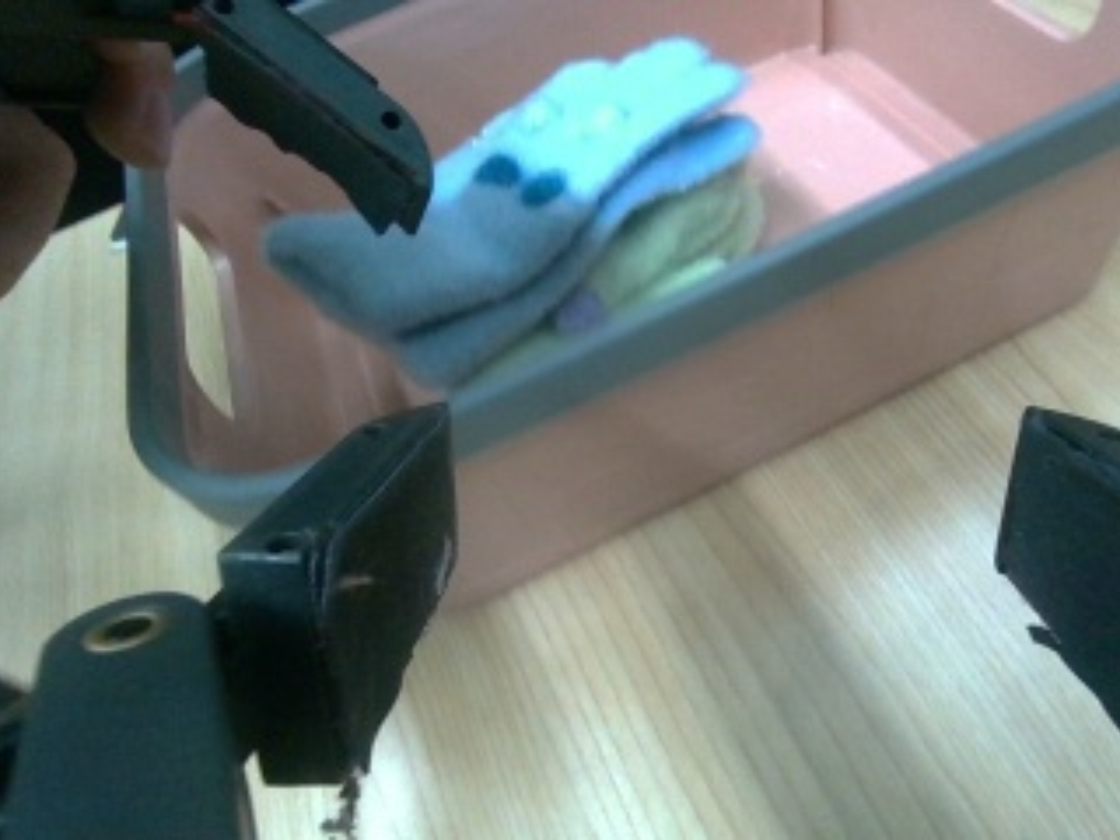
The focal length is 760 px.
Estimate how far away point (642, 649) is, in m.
0.200
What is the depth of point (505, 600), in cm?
21.4
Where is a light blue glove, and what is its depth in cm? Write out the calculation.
Position in the image: (523, 183)
Edges: (316, 299), (741, 71)
Apparent span = sqrt((741 - 316)**2 + (299 - 71)**2) = 482 px
Actual span ~ 12.7 cm
Distance from the camera = focal length * actual span / apparent span = 760 * 12.7 / 482 = 20.0 cm
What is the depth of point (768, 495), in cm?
21.8
